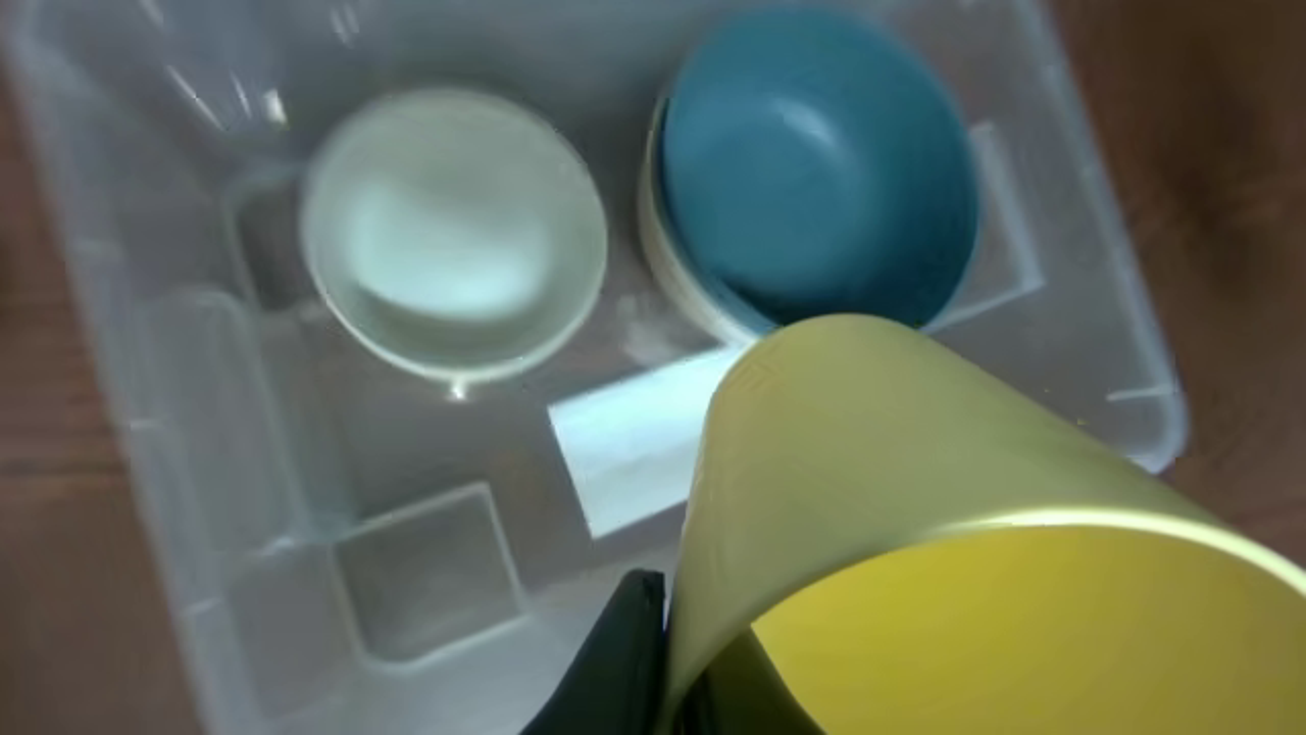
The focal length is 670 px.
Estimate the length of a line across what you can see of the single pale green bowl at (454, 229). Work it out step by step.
Real size ≈ 12.4 cm
Opposite edges: (343, 121), (564, 342)
Apparent size = √((564 − 343)² + (342 − 121)²) = 313 px
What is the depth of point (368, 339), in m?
0.26
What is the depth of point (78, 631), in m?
0.27
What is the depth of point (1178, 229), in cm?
53.2
